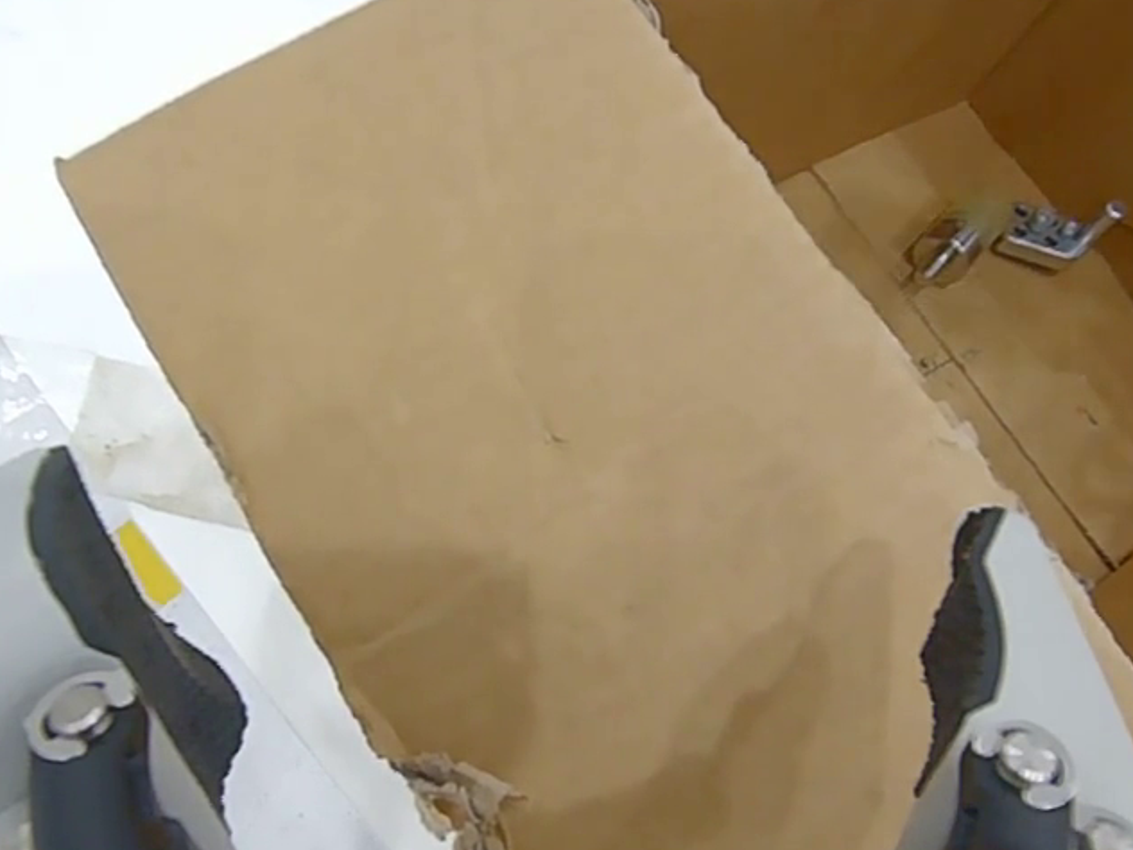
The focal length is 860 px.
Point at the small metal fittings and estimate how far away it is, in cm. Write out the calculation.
Position in the image: (1015, 242)
Edge pixels: (1001, 236), (1105, 236)
Apparent size = 1105 - 1001 = 104 px
Real size ~ 4.9 cm
Depth = focal length * real size / apparent size = 860 * 4.9 / 104 = 40.5 cm
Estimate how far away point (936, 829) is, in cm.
8.3
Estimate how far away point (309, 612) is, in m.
0.143
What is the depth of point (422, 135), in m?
0.167
